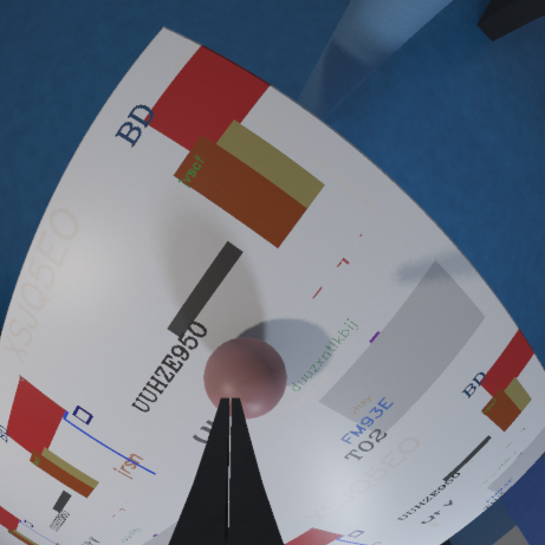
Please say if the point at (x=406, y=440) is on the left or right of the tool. right
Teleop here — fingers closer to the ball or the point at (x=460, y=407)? ball
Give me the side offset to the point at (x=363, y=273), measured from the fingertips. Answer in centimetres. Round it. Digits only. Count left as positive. -8
